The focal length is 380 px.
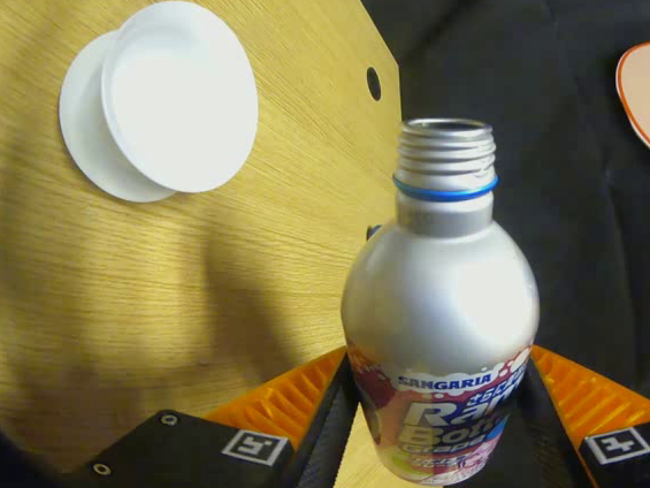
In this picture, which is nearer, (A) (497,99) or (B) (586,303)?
(B) (586,303)

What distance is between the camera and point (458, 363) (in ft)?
0.28

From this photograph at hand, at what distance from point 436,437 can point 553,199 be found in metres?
0.42

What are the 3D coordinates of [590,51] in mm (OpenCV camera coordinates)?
(392, -333, 377)

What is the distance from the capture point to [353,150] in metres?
0.42

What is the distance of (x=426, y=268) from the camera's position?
87 millimetres

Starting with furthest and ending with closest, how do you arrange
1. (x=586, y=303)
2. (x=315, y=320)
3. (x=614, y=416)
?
(x=586, y=303) > (x=315, y=320) > (x=614, y=416)

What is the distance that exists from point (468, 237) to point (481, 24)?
61.9cm

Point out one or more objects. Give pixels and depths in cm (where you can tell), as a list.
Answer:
- teacup (180, 98)
- bottle (440, 296): 8.4 cm

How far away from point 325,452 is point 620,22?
0.71 m

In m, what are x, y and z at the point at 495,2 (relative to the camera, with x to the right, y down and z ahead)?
(0.271, -0.479, 0.460)

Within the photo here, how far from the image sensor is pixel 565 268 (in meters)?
0.39

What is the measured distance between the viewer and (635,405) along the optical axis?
2.73 inches

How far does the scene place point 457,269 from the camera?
0.09m

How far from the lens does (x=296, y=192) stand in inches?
12.54

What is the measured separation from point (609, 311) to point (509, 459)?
28.7 centimetres

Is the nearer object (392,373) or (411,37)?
(392,373)

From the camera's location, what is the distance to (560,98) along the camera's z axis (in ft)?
1.33
